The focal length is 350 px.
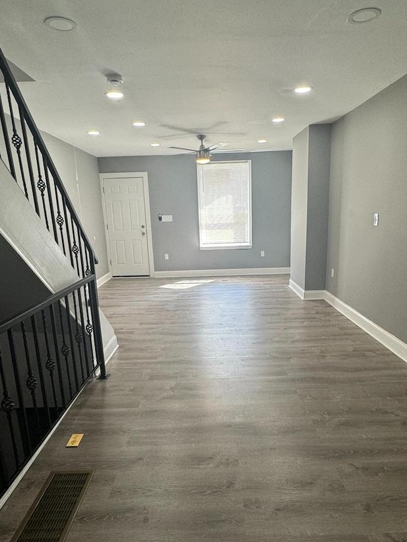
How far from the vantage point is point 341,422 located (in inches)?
90.0

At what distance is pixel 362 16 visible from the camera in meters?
2.21

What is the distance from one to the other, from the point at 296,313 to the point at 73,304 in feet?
10.2

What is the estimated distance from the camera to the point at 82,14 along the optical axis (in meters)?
2.21

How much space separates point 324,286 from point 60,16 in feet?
15.4

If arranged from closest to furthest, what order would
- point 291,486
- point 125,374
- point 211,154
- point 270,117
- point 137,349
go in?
point 291,486 < point 125,374 < point 137,349 < point 270,117 < point 211,154

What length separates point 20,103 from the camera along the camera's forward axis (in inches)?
88.3

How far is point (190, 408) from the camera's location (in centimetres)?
255

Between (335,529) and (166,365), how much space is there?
211cm

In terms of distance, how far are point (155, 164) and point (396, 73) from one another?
16.8ft

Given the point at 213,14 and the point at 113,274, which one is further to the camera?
the point at 113,274

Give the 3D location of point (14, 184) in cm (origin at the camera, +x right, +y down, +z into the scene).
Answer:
(-105, -47, 204)

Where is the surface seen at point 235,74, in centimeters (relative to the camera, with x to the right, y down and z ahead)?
(28, -167, 318)

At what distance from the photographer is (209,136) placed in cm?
581

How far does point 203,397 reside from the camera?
2.71 m

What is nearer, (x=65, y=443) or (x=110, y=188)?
(x=65, y=443)

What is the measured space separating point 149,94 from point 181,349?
8.58 ft

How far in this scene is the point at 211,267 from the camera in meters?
7.85

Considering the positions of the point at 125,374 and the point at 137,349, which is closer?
the point at 125,374

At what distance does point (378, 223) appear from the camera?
3.84 meters

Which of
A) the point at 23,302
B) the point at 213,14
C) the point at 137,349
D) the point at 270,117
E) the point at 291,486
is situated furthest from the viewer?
the point at 270,117

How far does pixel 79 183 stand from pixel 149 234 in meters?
1.77

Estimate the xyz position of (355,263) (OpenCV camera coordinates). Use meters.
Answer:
(1.95, -0.07, 4.46)
